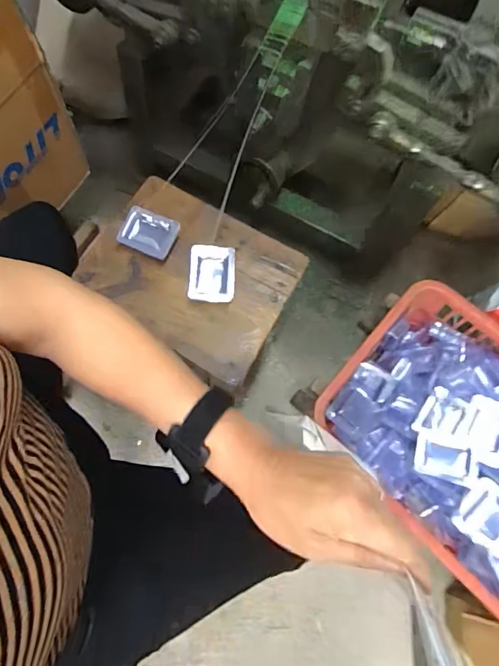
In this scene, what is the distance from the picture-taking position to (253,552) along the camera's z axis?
61.5cm

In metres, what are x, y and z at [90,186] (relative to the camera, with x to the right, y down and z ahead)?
(-0.473, -0.438, 1.206)

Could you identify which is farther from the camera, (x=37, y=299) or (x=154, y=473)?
(x=154, y=473)

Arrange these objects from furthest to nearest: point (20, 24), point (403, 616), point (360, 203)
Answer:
point (360, 203) > point (403, 616) > point (20, 24)

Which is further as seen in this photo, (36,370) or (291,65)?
(291,65)

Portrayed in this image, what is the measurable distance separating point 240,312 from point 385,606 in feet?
2.371

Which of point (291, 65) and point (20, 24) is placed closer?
point (20, 24)

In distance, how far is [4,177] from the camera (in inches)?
28.42

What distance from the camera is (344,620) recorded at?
102.5 cm

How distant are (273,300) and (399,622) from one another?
2.446 feet

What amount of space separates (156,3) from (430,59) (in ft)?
1.552

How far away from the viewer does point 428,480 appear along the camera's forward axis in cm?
77.0

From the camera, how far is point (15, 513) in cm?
29.4

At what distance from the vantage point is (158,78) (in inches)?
46.47

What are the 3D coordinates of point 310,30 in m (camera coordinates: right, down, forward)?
(0.094, -0.469, 0.625)

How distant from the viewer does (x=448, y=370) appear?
84.6cm

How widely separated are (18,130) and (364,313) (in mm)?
920

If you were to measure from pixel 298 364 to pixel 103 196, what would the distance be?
730 millimetres

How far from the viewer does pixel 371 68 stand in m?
0.624

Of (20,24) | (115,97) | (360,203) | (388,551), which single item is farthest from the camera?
(360,203)

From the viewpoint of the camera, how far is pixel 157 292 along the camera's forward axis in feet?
2.232

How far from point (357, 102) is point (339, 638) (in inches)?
41.31

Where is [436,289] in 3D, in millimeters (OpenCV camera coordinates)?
(355, -94, 871)
